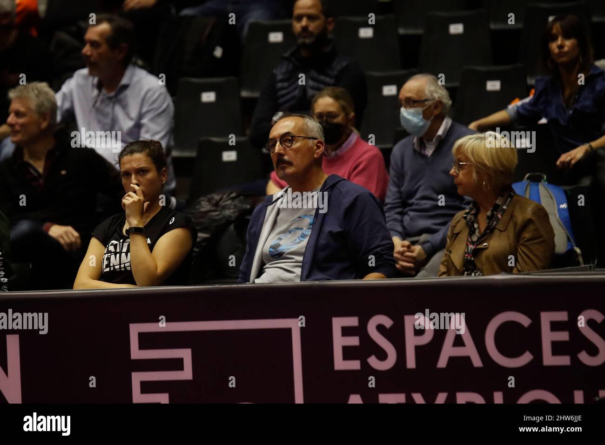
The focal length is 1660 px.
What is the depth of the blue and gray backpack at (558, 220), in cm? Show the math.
Edge pixels: (529, 173), (580, 265)
Actual size ≈ 43.6 cm
Size in the image = √((580 − 529)² + (265 − 173)²) = 105 px
Distance from the camera = focal length × actual size ÷ size in the image = 1660 × 43.6 ÷ 105 = 689.3 cm
